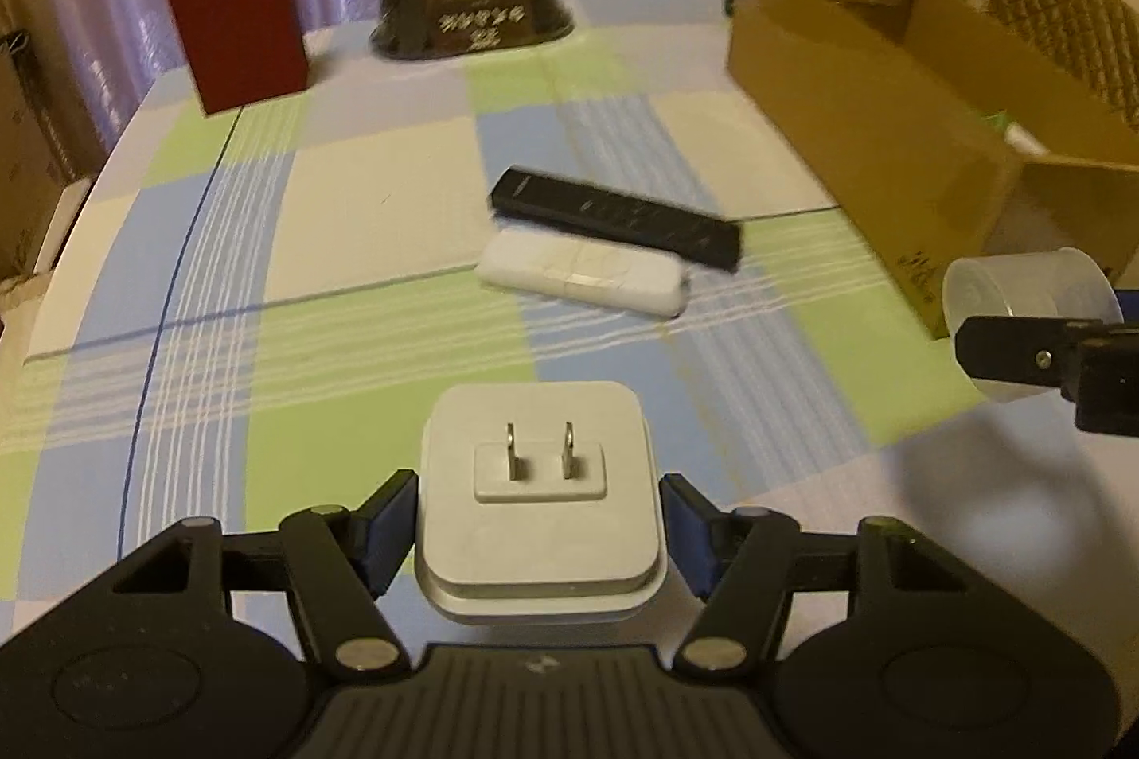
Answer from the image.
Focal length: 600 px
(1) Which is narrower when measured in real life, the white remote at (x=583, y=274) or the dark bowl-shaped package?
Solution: white remote
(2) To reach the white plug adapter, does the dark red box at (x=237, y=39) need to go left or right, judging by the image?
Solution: right
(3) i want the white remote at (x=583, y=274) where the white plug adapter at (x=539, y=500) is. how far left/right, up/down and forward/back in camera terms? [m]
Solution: 0.022 left, 0.070 down, 0.181 back
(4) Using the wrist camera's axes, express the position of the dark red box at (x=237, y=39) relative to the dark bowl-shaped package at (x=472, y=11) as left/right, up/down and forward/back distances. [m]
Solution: 0.203 left, 0.045 down, 0.072 back
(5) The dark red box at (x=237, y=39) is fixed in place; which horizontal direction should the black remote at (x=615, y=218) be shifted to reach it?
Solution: left
